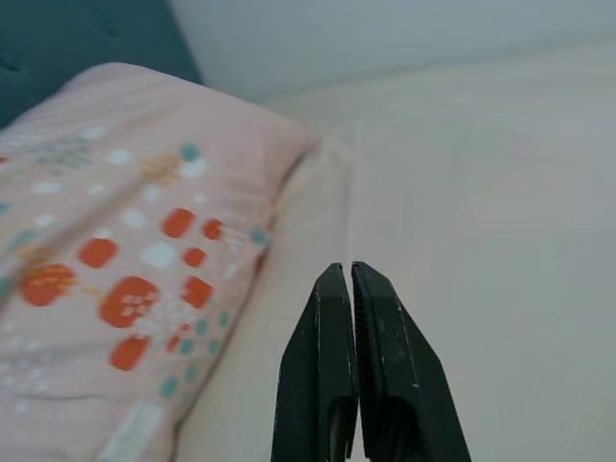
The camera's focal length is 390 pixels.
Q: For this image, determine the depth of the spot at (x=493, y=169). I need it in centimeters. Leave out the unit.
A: 47.7
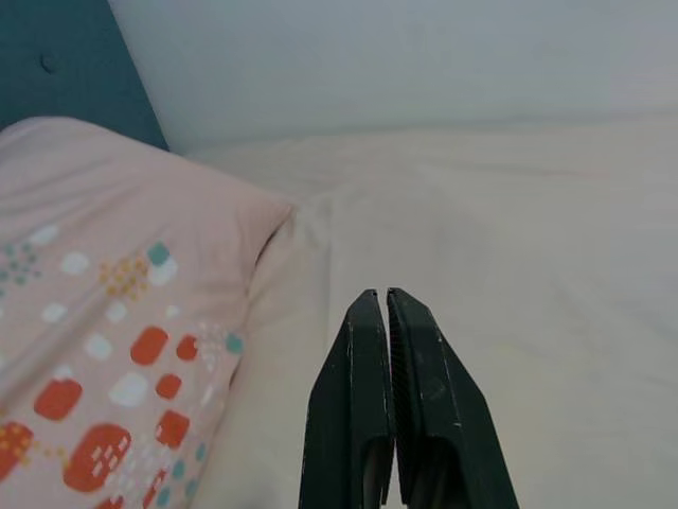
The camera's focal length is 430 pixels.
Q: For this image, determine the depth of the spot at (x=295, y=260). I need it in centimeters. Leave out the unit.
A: 60.5
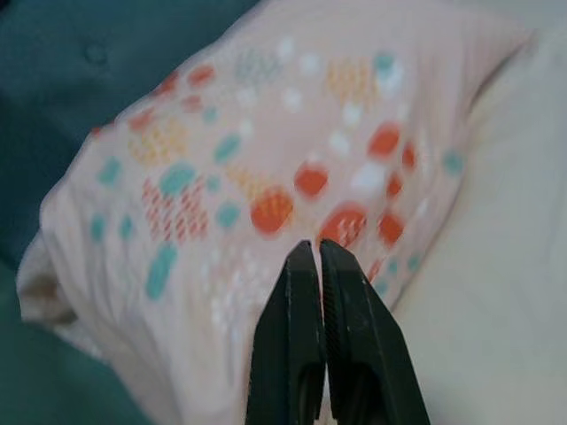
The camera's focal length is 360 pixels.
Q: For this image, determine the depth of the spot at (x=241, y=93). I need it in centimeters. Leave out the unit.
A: 34.9
